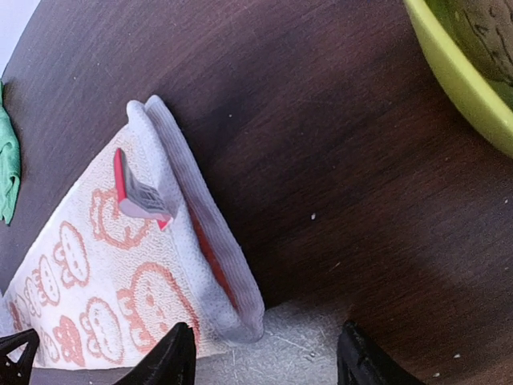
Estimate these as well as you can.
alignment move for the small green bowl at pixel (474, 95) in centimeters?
right by 4.0 and up by 8.8
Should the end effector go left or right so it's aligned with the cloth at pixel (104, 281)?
left
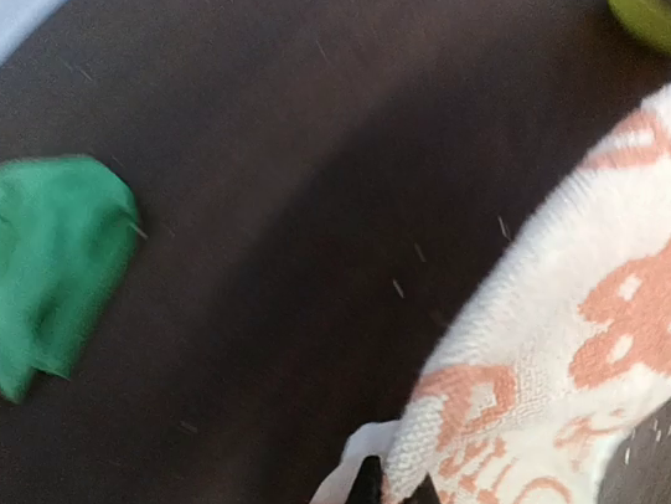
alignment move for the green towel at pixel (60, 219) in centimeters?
left by 19.4 and up by 2.9
